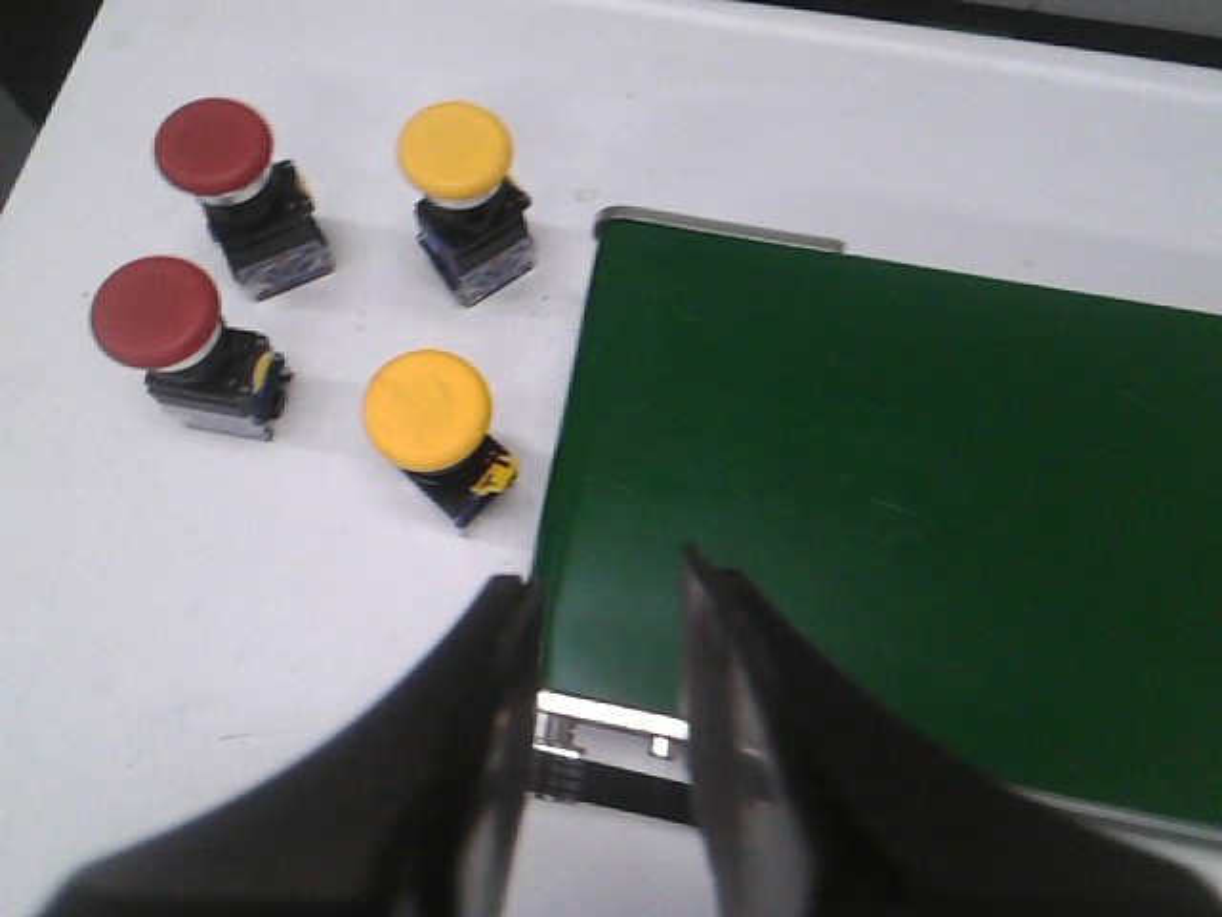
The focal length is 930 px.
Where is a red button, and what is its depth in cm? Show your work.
Position in the image: (214, 144)
Opposite edges: (155, 147), (272, 147)
Span in pixels = 272 − 155 = 117 px
Physical span ≈ 3.7 cm
Depth = focal length × physical span / span in pixels = 930 × 3.7 / 117 = 29.4 cm
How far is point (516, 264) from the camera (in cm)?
36.6
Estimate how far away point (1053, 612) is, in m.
0.26
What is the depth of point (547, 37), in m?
0.42
